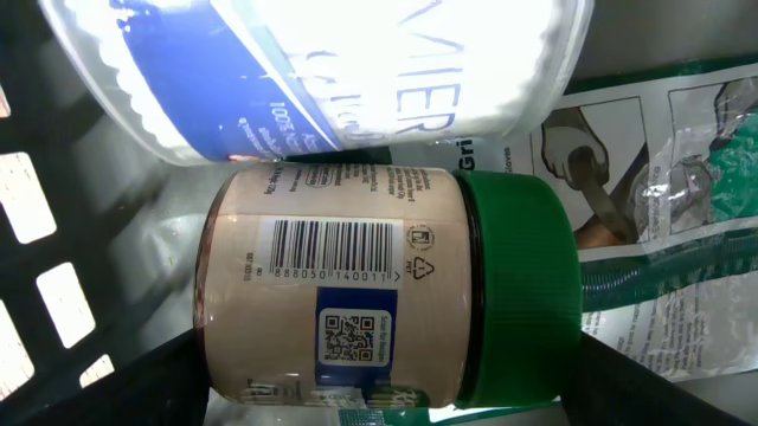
Counting the printed packet at (663, 202) and the barcode at (334, 246), how many lie further left in the image than the barcode at (334, 246): one or none?
a. one
b. none
b

If you stood beside the camera facing the same way as the lens, which side is the green lid at (521, 289) on, right or left?
a. right
b. left
a

Would choosing the printed packet at (663, 202) be an error if the request was for whichever of the printed packet at (663, 202) and the green lid at (521, 289) is further left in the image?
a. yes
b. no
a

